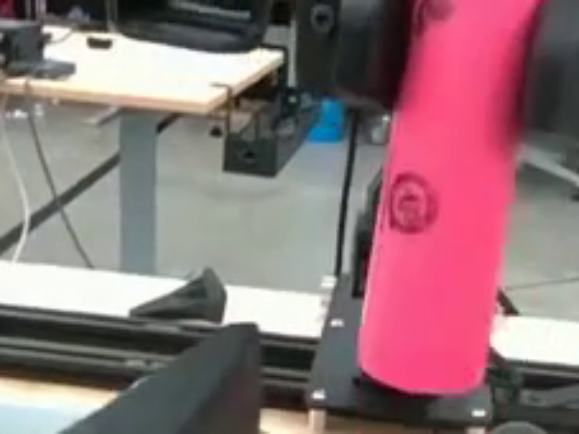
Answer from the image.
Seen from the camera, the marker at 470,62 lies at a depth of 4 inches.
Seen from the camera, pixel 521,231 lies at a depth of 128 inches.
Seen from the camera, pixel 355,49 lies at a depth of 4 inches.
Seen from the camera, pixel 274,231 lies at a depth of 120 inches.
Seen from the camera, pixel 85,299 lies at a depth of 28 inches.
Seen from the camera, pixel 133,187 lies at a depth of 87 inches.
